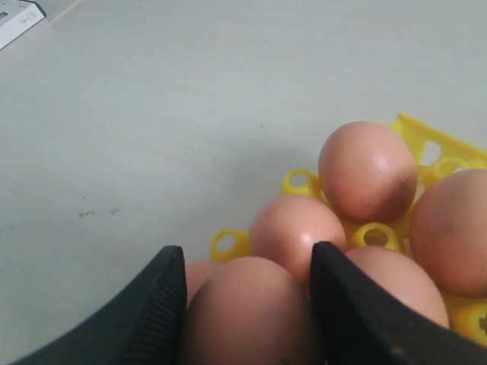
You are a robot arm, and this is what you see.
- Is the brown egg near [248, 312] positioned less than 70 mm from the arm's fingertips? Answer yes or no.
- yes
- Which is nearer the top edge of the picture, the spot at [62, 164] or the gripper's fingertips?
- the spot at [62, 164]
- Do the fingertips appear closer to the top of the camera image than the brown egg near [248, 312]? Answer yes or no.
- yes
